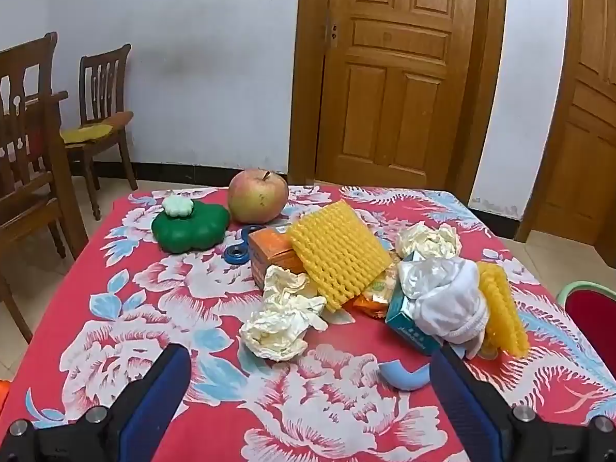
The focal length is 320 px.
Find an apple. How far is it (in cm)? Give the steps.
Position in the image: (257, 195)
Endpoints: (227, 195), (288, 197)
Apparent span = sqrt((288 - 227)^2 + (197 - 195)^2) = 61 px
Physical span: about 7.2 cm
Distance = focal length * physical span / apparent span = 320 * 7.2 / 61 = 37.8 cm
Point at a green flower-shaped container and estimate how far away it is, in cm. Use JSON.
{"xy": [189, 226], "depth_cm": 33.2}
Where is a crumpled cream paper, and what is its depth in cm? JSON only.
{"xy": [281, 318], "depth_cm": 21.5}
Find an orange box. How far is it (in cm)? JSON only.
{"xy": [271, 253], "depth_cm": 25.5}
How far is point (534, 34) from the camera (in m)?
0.94
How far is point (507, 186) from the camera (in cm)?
142.3
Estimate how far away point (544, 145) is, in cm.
123.6
